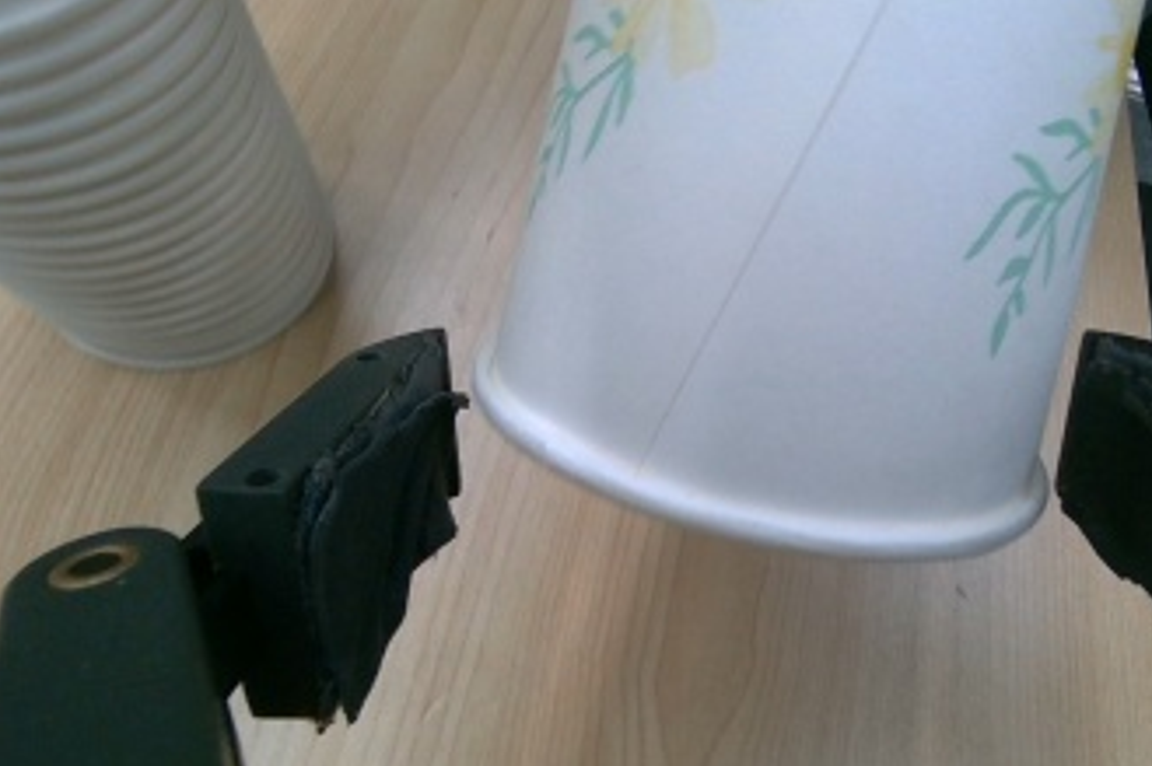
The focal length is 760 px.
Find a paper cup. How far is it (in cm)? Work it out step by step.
Location: (772, 355)
Edges: (541, 159), (1080, 266)
Apparent size = sqrt((1080 - 541)^2 + (266 - 159)^2) = 550 px
Real size: about 5.9 cm
Depth = focal length * real size / apparent size = 760 * 5.9 / 550 = 8.2 cm
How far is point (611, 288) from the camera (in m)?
0.084
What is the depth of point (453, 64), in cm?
24.4
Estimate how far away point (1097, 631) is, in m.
0.198
